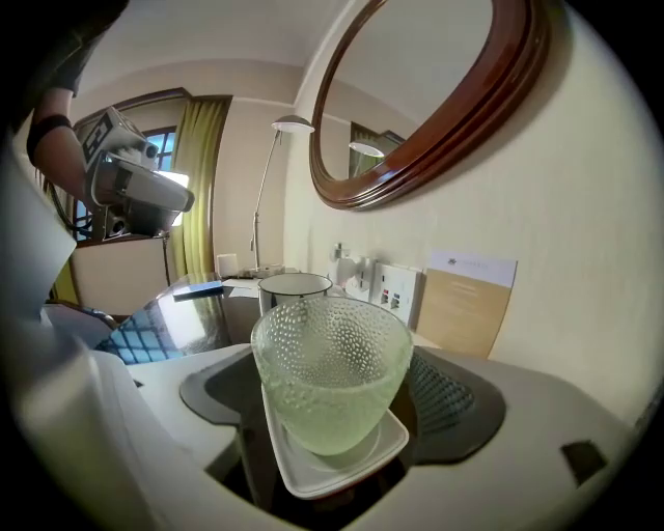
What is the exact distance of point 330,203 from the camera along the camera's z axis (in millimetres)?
387

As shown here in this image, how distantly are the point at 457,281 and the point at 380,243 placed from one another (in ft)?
0.468

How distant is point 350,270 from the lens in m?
0.296

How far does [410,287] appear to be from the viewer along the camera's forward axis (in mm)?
205

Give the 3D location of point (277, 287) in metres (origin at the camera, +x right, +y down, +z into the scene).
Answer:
(-0.062, 0.021, 0.164)

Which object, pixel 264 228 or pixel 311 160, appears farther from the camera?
pixel 264 228

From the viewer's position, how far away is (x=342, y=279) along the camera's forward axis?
29.4 cm

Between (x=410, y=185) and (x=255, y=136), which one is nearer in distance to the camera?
(x=410, y=185)

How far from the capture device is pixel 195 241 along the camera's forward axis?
1.031 metres

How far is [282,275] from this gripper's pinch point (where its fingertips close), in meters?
0.106

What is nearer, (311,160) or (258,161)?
(311,160)

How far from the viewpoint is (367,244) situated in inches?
11.72

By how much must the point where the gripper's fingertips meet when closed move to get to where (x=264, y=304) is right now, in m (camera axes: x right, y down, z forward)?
(-0.057, -0.020, 0.028)

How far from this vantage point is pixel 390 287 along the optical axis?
0.784 feet

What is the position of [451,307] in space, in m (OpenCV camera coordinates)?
(0.137, 0.045, 0.154)

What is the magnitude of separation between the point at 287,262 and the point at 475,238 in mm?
1137

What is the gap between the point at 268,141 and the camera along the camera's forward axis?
109.3cm

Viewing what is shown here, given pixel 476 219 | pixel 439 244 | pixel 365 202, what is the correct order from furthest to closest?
pixel 365 202, pixel 439 244, pixel 476 219

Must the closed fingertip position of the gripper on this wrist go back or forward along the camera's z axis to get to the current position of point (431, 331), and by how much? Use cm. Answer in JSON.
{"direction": "forward", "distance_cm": 7.1}

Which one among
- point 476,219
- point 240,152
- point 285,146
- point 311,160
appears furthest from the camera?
point 285,146

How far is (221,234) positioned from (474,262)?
1.464 m

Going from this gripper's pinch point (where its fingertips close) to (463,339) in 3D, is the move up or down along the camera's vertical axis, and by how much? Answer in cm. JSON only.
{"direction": "down", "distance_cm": 2.7}

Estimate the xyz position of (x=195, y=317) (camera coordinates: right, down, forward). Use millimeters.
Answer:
(-319, 113, 281)

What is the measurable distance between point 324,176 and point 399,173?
0.320 meters

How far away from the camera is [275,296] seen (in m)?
0.130

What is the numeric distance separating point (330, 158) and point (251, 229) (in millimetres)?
1027

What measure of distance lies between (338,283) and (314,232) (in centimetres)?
34.4
